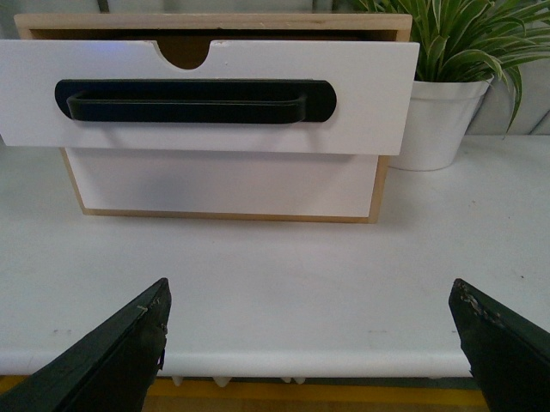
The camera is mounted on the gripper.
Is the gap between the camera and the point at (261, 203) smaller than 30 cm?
No.
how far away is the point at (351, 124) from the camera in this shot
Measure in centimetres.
Approximately 25.5 cm.
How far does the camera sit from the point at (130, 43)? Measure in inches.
Approximately 9.7 in.
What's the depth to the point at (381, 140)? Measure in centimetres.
Approximately 26.0 cm.
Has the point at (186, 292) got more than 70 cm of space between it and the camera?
No.
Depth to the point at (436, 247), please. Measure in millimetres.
Approximately 357 mm.
